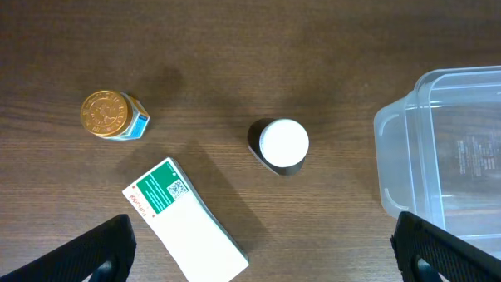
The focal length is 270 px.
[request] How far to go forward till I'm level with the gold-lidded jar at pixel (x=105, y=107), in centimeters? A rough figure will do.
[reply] 14 centimeters ahead.
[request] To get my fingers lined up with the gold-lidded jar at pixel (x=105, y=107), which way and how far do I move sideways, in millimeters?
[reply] It comes to 132 millimeters left.
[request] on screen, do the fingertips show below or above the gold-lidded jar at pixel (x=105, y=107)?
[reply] In the shot, the fingertips are below the gold-lidded jar at pixel (x=105, y=107).
